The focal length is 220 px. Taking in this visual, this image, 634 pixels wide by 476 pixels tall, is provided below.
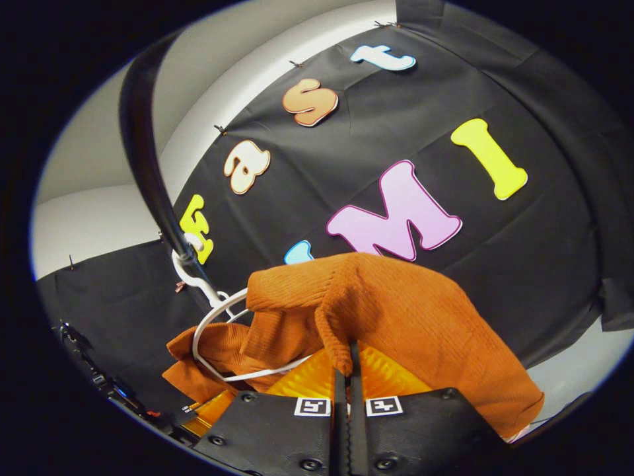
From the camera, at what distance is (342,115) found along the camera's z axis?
2.033ft

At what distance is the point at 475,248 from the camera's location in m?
0.489

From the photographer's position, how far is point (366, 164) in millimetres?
600

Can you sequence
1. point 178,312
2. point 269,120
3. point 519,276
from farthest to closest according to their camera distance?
point 178,312 > point 269,120 > point 519,276

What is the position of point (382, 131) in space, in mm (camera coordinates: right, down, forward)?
(195, -385, 571)

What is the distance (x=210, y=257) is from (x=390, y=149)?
903 mm

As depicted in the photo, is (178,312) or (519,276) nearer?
(519,276)

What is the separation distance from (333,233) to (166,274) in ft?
3.484

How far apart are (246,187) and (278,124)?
311mm

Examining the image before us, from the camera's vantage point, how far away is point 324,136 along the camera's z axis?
0.651 m

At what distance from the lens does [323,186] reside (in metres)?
0.660

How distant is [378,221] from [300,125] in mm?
496

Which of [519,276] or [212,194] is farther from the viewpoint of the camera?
[212,194]

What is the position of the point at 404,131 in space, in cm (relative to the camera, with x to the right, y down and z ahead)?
(25.8, -37.9, 54.0)

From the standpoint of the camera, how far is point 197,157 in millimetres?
973

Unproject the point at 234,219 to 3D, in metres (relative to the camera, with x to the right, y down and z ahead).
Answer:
(-0.344, -0.085, 0.827)

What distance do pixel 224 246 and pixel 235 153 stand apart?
0.460 m

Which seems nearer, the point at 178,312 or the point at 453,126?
the point at 453,126

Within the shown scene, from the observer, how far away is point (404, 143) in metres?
0.545

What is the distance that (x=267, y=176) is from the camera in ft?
2.459

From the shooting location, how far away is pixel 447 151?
19.14 inches

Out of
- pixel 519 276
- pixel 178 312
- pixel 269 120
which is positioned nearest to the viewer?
pixel 519 276

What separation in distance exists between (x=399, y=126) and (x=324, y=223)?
0.436 meters
